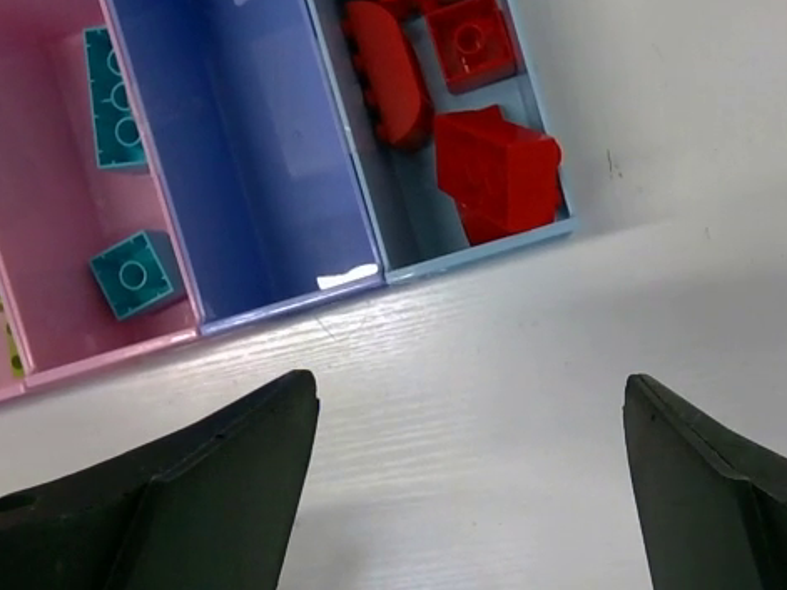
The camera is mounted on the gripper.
Based on this photo, does the end effector appear left of the blue container at (219, 49)? Yes or no?
No
which way to slide the narrow pink bin at (19, 0) so it lines up with the gripper, left or right in the photo?
Right
